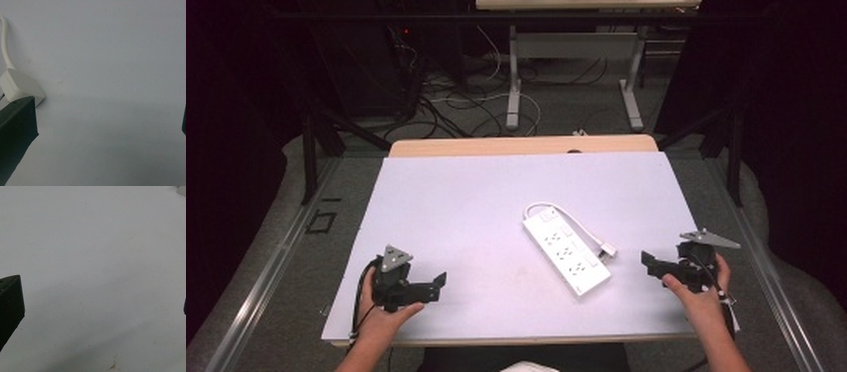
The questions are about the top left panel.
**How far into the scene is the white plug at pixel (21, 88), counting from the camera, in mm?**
Around 148 millimeters.

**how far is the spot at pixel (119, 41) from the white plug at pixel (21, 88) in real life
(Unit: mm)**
Approximately 131 millimeters.

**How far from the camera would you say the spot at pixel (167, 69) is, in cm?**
Around 18.1 centimeters.

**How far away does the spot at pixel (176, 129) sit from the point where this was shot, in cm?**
About 14.6 centimeters.

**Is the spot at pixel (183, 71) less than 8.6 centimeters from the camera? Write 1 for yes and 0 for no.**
0

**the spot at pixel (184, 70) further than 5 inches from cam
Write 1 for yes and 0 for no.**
1

